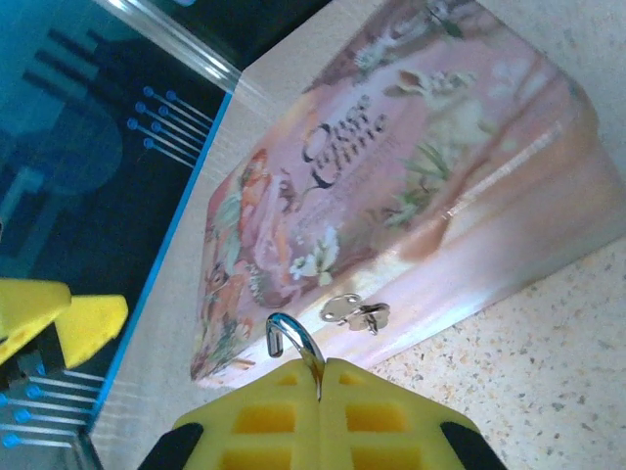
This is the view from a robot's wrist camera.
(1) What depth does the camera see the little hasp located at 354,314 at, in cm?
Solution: 18.3 centimetres.
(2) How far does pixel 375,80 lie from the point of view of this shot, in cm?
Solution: 21.6 centimetres.
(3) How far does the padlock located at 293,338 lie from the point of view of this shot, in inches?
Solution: 3.7 inches.
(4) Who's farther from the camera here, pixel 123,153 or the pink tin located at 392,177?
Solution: Pixel 123,153.
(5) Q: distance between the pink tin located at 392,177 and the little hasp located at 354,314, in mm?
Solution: 67 millimetres.
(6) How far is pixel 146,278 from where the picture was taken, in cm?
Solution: 72.9 centimetres.
